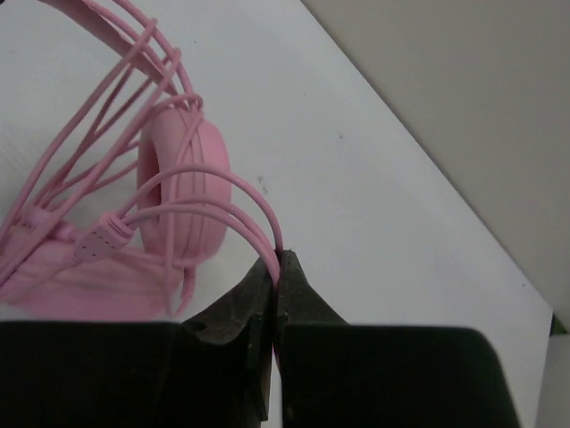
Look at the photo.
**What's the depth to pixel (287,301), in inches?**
3.6 inches

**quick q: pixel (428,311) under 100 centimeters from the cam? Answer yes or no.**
yes

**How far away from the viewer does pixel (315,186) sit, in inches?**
19.2 inches

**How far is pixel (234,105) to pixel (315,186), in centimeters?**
14.8 centimeters

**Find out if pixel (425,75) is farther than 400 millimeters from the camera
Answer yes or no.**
yes

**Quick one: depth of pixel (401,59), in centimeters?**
57.0 centimeters

